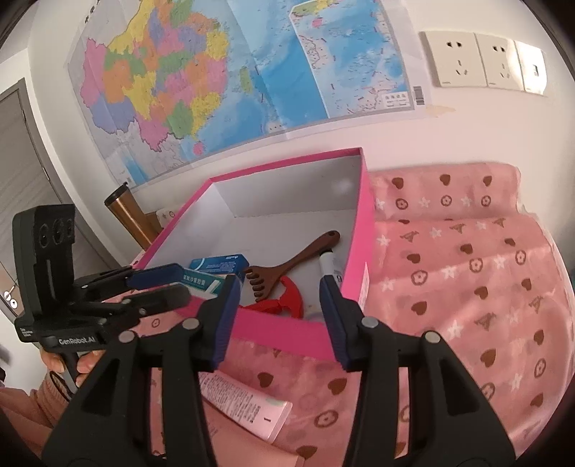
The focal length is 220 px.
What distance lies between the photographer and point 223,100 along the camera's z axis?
1.096 ft

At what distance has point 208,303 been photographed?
0.09 metres

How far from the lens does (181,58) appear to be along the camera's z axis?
11.50 inches

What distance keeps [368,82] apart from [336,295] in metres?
0.29

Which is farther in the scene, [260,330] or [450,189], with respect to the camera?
[450,189]

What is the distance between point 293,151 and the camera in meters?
0.36

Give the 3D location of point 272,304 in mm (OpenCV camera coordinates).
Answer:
(-8, 92, 248)

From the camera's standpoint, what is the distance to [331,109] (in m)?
0.29

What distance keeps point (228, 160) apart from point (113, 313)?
36.5 centimetres

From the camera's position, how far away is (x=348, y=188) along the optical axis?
1.057ft

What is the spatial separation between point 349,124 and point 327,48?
0.396 feet

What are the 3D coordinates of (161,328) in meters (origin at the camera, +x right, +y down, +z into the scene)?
(-0.197, 0.171, 0.305)

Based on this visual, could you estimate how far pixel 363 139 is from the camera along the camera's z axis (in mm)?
301

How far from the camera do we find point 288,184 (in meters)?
0.36

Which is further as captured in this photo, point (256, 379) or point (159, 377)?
point (159, 377)

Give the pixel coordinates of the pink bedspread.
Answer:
(467,287)

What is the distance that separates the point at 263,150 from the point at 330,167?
0.13 metres

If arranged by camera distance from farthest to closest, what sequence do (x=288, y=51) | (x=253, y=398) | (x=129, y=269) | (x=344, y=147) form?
(x=344, y=147) → (x=288, y=51) → (x=129, y=269) → (x=253, y=398)
